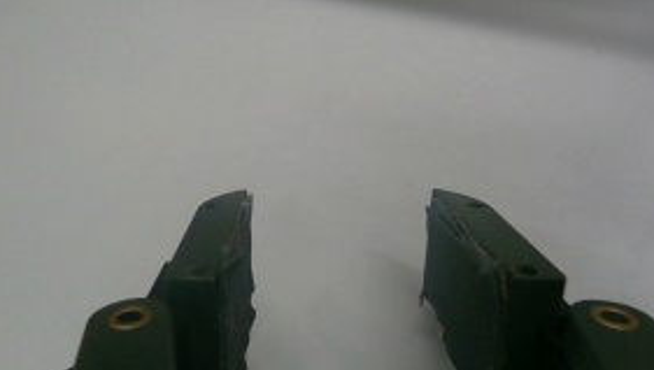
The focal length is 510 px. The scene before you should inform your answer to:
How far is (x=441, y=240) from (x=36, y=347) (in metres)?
0.11

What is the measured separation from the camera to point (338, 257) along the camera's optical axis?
0.13 meters

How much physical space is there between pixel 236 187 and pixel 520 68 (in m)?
0.09

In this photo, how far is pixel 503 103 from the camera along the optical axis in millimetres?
153

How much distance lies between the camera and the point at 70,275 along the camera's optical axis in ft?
0.47

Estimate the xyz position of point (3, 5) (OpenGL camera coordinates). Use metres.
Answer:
(-0.167, 0.093, -0.253)

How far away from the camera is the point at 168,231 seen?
0.15 m

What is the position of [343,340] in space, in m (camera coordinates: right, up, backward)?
(0.004, -0.037, -0.118)

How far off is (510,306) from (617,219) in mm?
71

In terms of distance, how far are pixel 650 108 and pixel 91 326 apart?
0.15 meters

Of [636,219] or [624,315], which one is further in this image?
[636,219]

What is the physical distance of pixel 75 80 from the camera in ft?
0.66

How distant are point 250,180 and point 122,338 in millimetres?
93

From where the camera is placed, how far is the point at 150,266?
13.9 cm

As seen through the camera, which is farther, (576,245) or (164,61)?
(164,61)

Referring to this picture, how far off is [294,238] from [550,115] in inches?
3.16

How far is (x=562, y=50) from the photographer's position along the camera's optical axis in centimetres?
16.2

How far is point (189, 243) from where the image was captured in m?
0.08

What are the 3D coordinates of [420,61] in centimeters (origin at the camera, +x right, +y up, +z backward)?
(3.0, 4.0, -17.0)

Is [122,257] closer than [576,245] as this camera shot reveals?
No

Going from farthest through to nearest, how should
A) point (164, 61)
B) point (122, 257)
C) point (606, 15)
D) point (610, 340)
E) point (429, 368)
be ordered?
point (164, 61)
point (606, 15)
point (122, 257)
point (429, 368)
point (610, 340)

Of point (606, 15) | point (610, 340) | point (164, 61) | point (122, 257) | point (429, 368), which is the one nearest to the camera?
point (610, 340)

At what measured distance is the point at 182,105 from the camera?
17.9 centimetres
